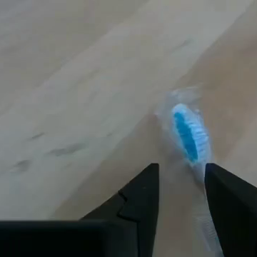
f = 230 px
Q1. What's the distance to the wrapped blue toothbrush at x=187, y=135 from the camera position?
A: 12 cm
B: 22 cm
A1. A

